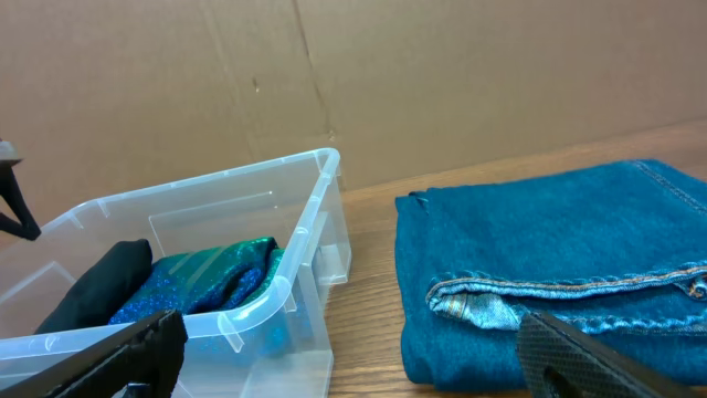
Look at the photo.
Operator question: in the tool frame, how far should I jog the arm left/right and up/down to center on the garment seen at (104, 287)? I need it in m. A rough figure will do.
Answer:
Move 0.26 meters to the left and 0.17 meters down.
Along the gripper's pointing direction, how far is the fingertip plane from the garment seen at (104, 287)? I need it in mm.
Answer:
Approx. 224 millimeters.
